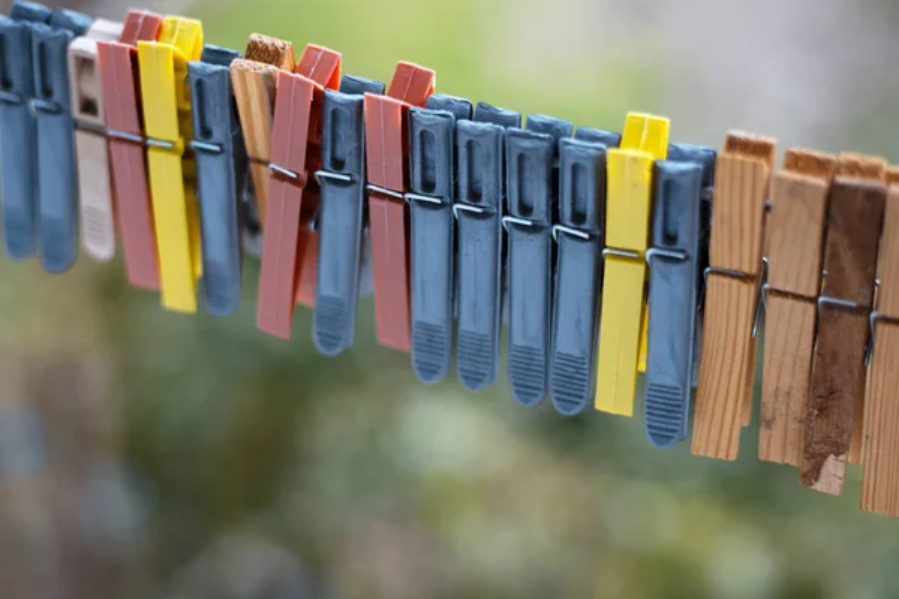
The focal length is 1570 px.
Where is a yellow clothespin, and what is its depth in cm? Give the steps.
Location: (627, 261)
Opposite edges: (612, 411), (642, 114)
Apparent span = sqrt((642 - 612)^2 + (411 - 114)^2) = 299 px
Actual span ≈ 7.3 cm
Distance from the camera = focal length * actual span / apparent span = 1570 * 7.3 / 299 = 38.3 cm
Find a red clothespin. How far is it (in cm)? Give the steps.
Location: (292, 184)
Opposite edges: (274, 334), (310, 44)
Apparent span = sqrt((310 - 274)^2 + (334 - 44)^2) = 292 px
Actual span ≈ 7.8 cm
Distance from the camera = focal length * actual span / apparent span = 1570 * 7.8 / 292 = 41.9 cm
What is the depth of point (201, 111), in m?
0.415
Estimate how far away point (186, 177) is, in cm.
43.8
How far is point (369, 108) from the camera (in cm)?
39.4
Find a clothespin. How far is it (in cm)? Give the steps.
Location: (842, 322)
Opposite edges: (824, 490), (863, 157)
Apparent span = sqrt((863 - 824)^2 + (490 - 157)^2) = 335 px
Actual span ≈ 7.9 cm
Distance from the camera = focal length * actual span / apparent span = 1570 * 7.9 / 335 = 37.0 cm
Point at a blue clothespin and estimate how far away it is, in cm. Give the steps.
Location: (674, 288)
Opposite edges: (663, 447), (683, 144)
Apparent span = sqrt((683 - 663)^2 + (447 - 144)^2) = 304 px
Actual span ≈ 7.3 cm
Distance from the camera = focal length * actual span / apparent span = 1570 * 7.3 / 304 = 37.7 cm
